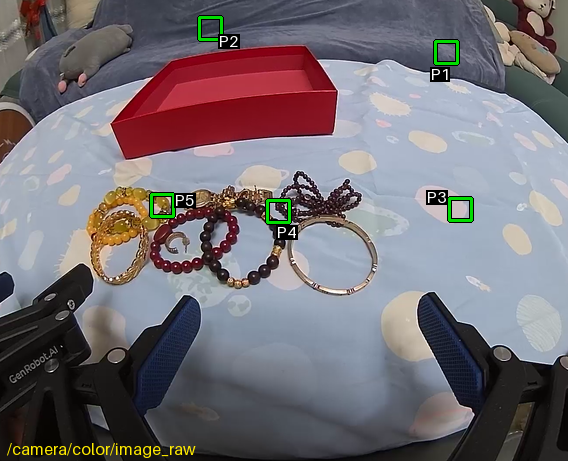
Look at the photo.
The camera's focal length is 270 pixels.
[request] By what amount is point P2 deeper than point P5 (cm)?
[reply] 76.6 cm.
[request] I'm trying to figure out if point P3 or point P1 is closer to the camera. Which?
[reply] Should be point P3.
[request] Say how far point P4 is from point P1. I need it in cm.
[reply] Roughly 113.2 cm in a straight line.
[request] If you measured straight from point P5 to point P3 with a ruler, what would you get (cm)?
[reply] About 25.3 cm apart.
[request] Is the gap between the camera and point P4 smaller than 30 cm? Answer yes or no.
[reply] yes
